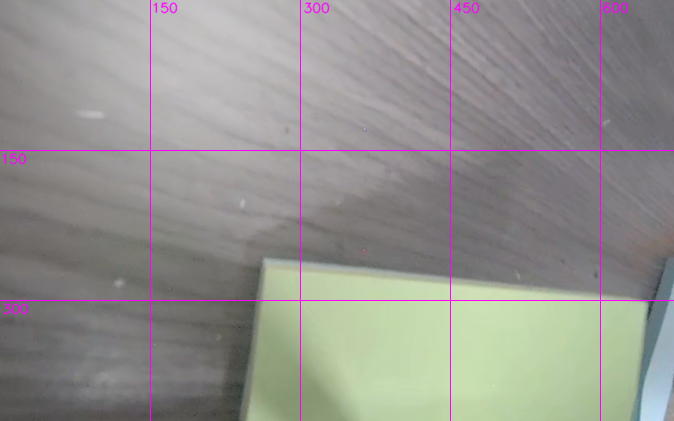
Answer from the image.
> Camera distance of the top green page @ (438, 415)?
Around 0.095 metres
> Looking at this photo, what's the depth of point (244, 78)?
Around 0.078 metres
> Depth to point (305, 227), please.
Around 0.093 metres
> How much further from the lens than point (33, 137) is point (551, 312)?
Around 0.044 metres
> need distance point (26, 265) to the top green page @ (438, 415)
Around 0.070 metres
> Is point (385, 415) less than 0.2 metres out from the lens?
Yes
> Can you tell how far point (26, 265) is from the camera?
Around 0.061 metres
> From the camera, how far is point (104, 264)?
Around 0.068 metres
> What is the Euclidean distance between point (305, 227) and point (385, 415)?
Around 0.033 metres
